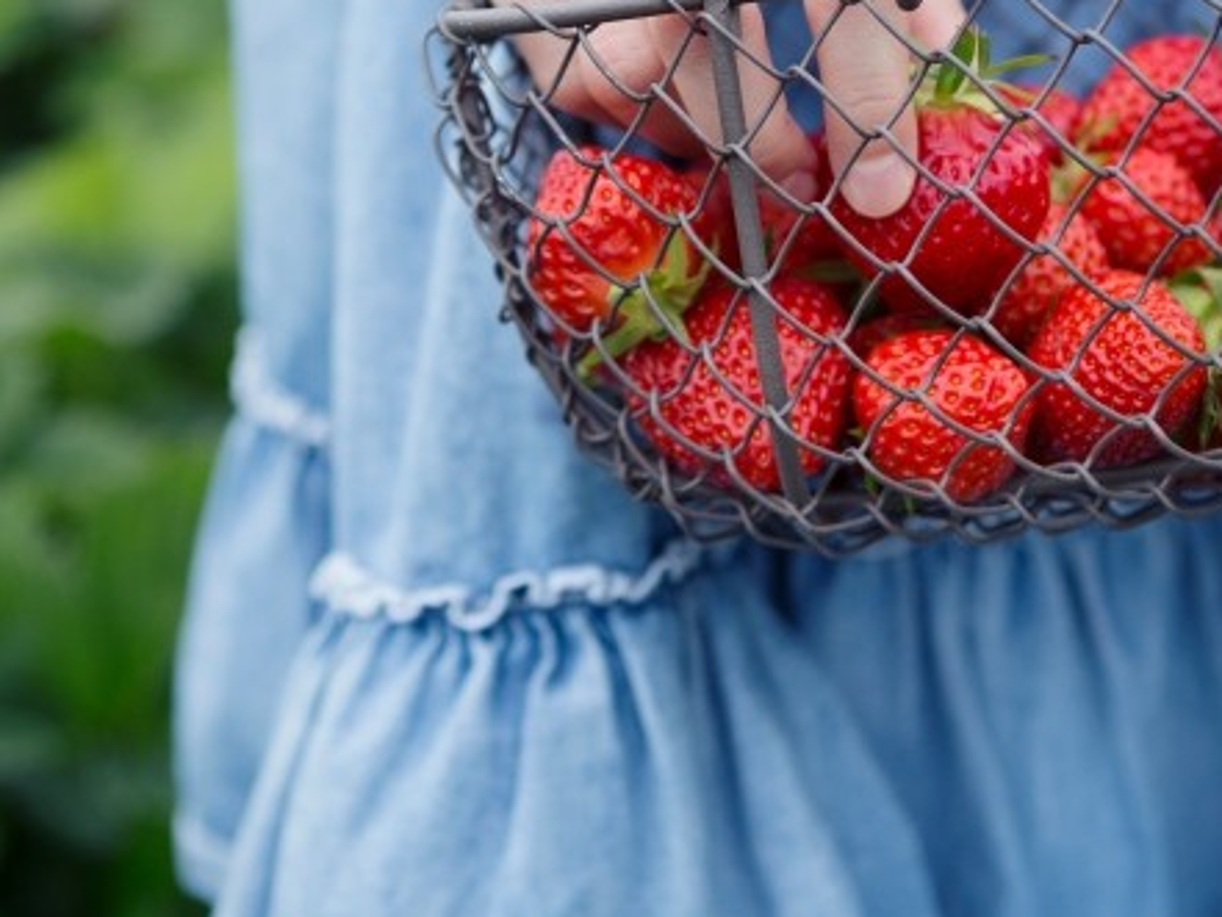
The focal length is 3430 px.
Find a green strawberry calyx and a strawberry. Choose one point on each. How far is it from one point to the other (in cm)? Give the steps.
Green strawberry calyx: at (649, 303), depth ~ 52.9 cm
Strawberry: at (957, 195), depth ~ 51.5 cm
Difference in the image plane ~ 4.9 cm
Depth difference = 52.9 - 51.5 = 1.4 cm
Distance = sqrt(difference in the image plane**2 + depth difference**2) = sqrt(4.9**2 + 1.4**2) = 5.1 cm
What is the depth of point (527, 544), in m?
0.591
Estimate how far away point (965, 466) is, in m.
0.533
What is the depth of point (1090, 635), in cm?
61.1
